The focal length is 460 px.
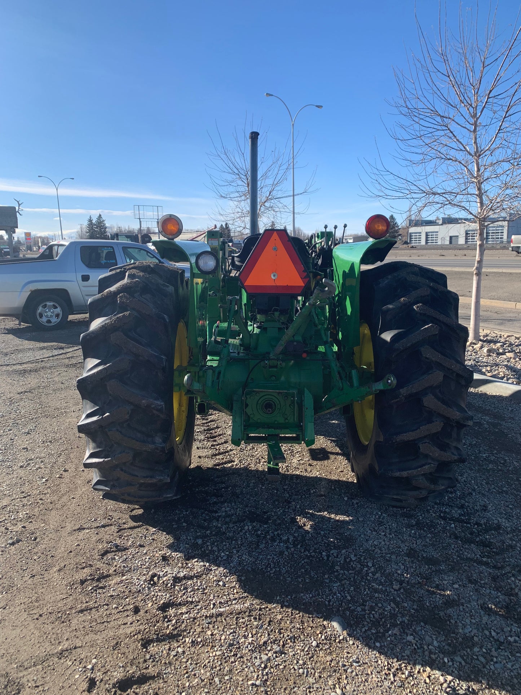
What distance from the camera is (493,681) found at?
1977 millimetres

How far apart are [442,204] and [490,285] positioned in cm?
830

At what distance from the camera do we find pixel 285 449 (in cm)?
437

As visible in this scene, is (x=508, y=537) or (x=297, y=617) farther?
(x=508, y=537)

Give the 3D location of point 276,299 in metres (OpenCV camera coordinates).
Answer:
(0.12, -0.35, 3.40)

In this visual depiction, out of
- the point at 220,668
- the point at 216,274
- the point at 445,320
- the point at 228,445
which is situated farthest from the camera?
the point at 228,445

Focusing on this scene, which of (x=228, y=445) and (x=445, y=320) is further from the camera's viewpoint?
(x=228, y=445)

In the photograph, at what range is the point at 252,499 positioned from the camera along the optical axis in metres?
3.44

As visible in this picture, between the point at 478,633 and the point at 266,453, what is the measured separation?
2336 millimetres

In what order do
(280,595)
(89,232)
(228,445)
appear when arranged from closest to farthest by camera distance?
(280,595)
(228,445)
(89,232)

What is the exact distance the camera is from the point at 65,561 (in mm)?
2783

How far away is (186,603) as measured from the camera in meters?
2.41

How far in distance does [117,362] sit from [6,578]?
1391 mm

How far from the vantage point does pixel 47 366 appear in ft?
24.8

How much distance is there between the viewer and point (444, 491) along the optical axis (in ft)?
9.84

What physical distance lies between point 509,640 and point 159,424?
2130 mm

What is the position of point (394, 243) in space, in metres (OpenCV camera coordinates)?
(1.01, -0.78, 3.45)

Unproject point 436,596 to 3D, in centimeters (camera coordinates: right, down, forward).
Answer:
(95, 134, 247)

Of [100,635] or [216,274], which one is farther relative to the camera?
[216,274]

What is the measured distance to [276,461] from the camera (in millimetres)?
2971

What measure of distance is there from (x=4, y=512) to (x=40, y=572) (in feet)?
2.84

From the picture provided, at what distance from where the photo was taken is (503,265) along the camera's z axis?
23125 millimetres

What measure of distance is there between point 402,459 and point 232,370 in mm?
1318
